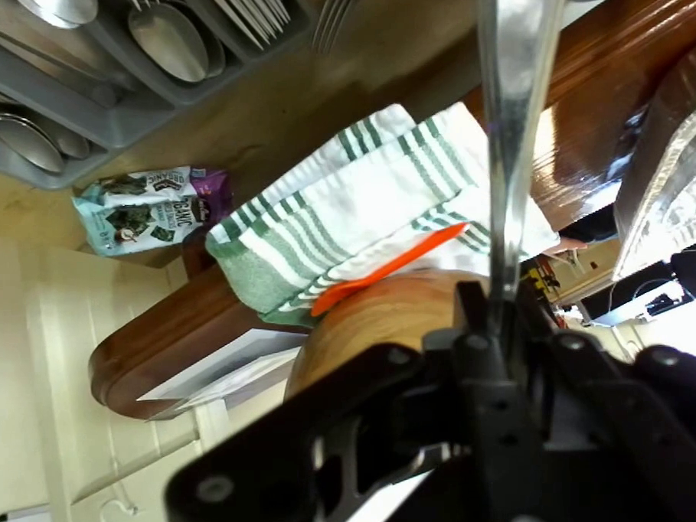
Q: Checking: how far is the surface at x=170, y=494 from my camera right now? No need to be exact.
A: 8cm, roughly.
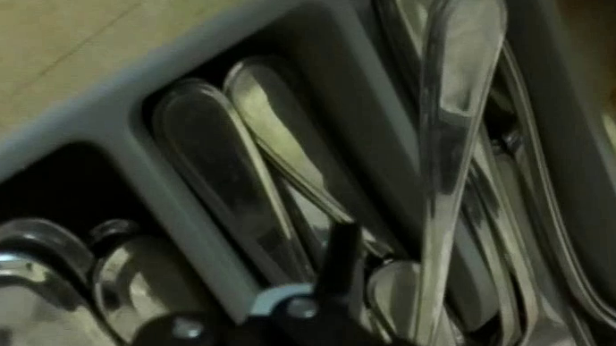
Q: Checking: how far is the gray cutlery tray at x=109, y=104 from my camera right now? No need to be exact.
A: 16cm, roughly.
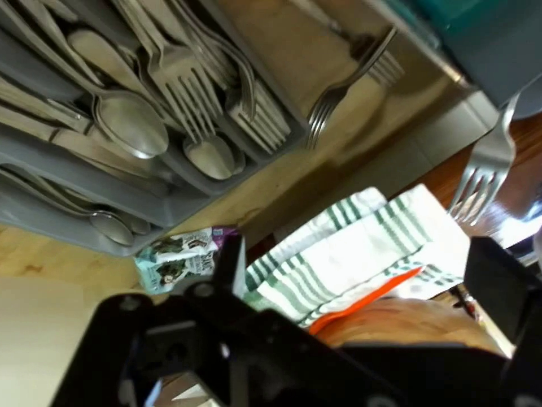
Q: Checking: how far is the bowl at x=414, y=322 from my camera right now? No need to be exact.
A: 43cm, roughly.
